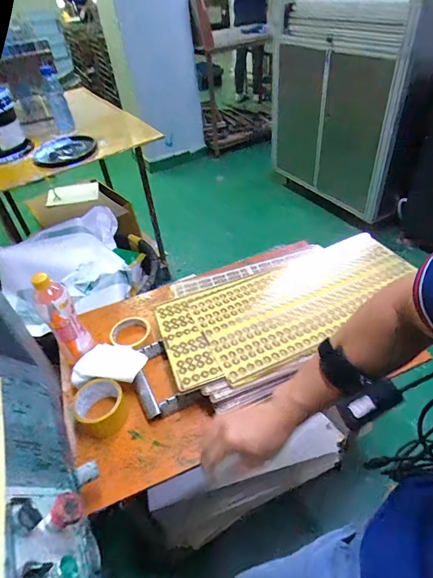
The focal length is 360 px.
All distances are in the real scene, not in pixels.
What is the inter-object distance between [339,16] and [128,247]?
1601mm

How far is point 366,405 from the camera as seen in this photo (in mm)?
405

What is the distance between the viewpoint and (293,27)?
2237 mm

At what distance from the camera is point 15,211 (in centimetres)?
214.9

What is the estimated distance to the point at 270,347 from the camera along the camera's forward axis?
0.703 m

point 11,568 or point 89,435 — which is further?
point 89,435

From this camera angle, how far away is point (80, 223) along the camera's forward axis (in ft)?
4.161

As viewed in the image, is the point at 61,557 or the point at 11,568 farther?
the point at 61,557

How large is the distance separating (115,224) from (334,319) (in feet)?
2.968

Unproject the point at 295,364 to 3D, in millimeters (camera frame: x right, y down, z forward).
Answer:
(150, 143, 673)

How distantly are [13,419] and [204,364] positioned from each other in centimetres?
32.5

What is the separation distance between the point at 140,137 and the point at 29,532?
137.3 centimetres

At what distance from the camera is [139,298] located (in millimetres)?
952

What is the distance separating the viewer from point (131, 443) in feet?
2.154

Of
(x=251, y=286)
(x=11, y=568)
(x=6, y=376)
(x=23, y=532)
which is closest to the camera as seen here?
(x=11, y=568)

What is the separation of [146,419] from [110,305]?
0.344 meters

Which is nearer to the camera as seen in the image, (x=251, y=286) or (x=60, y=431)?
(x=60, y=431)

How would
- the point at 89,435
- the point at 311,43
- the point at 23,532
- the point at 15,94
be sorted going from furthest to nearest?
the point at 311,43
the point at 15,94
the point at 89,435
the point at 23,532

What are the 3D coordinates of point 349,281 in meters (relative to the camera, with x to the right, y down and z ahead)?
(0.311, -0.017, 0.830)

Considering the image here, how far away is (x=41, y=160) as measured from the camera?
1.213 m

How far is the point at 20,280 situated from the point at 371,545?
41.68 inches

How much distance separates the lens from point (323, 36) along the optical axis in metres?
1.997

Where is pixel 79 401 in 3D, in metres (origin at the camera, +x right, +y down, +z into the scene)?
(-0.258, 0.212, 0.671)
